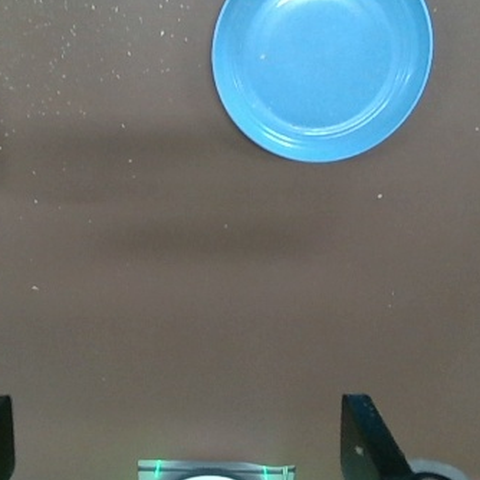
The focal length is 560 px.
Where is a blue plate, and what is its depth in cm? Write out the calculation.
Location: (322, 39)
Opposite edges: (213, 50), (431, 50)
Size in pixels = 431 - 213 = 218 px
True size ≈ 19.6 cm
Depth = focal length × true size / size in pixels = 560 × 19.6 / 218 = 50.3 cm
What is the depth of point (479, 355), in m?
0.63
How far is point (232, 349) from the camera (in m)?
0.63
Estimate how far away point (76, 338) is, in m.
0.63
